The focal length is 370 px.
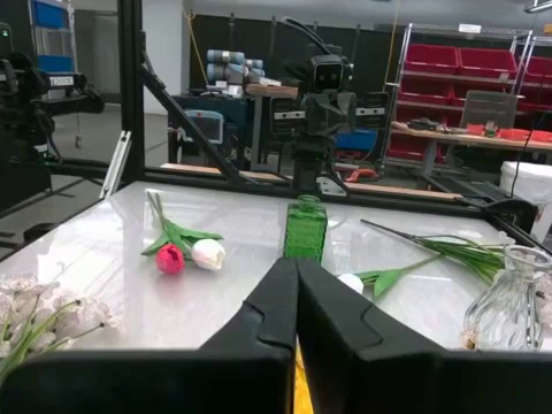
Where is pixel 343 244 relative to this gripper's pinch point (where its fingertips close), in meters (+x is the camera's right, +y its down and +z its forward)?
(0.096, 0.038, 0.465)

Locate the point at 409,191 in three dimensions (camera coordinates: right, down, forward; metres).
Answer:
(0.304, -0.035, 0.860)

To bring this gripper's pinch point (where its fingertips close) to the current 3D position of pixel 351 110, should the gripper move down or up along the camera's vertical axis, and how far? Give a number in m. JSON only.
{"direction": "up", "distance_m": 0.160}

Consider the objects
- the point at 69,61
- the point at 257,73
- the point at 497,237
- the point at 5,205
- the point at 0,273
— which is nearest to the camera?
the point at 0,273

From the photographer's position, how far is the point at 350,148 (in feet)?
12.19

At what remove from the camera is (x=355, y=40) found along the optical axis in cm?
390.2

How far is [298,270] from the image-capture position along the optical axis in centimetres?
9.7

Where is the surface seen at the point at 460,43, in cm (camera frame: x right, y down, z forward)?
(182.9, -162.8, 375.1)

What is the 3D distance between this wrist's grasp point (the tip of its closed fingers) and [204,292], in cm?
32.3

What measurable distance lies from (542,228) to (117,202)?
9.903ft

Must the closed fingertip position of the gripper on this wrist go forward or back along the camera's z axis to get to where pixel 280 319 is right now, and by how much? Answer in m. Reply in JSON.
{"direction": "back", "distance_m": 0.041}

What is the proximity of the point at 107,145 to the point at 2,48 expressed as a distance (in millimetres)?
3798

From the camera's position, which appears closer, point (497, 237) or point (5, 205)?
point (497, 237)

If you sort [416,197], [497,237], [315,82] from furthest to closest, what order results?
[416,197] → [497,237] → [315,82]

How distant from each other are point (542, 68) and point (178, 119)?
163.56 inches

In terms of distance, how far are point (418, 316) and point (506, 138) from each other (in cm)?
306.4

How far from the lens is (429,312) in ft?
1.39

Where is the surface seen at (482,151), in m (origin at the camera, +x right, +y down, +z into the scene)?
(1.705, -0.461, 3.136)

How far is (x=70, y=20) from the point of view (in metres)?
4.04

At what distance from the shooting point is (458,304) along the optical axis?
0.45 m

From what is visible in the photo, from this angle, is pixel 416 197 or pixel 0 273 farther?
pixel 416 197

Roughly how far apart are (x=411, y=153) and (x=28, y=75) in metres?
3.30

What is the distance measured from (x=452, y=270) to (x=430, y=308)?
12.1 cm

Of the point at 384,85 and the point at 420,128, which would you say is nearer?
the point at 420,128

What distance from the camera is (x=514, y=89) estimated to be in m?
3.62

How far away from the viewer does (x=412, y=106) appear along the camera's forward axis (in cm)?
380.4

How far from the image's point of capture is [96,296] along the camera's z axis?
382 millimetres
